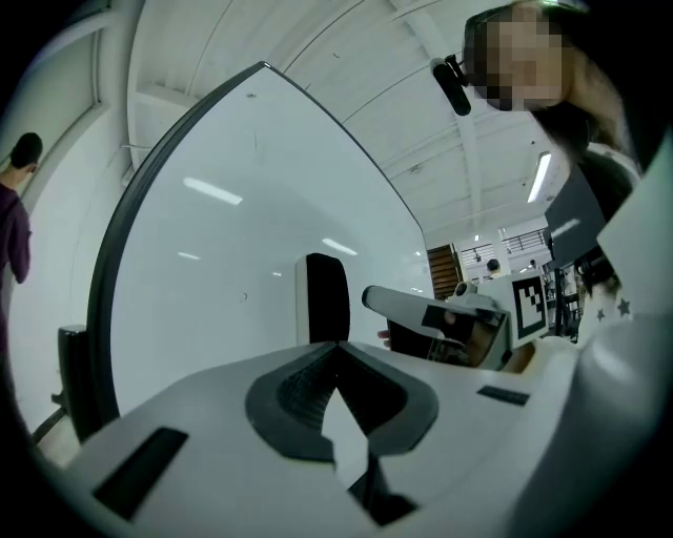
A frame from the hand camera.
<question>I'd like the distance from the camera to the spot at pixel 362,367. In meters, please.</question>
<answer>0.076 meters</answer>
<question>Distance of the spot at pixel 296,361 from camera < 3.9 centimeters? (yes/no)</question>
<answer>no</answer>
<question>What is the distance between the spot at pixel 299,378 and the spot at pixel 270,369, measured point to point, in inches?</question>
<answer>0.6 inches</answer>
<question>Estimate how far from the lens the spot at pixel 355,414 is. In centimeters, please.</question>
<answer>8.0 centimeters</answer>
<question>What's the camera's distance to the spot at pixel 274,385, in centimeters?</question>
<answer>5.4 centimeters</answer>
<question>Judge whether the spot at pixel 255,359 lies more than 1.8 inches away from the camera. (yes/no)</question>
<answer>yes</answer>
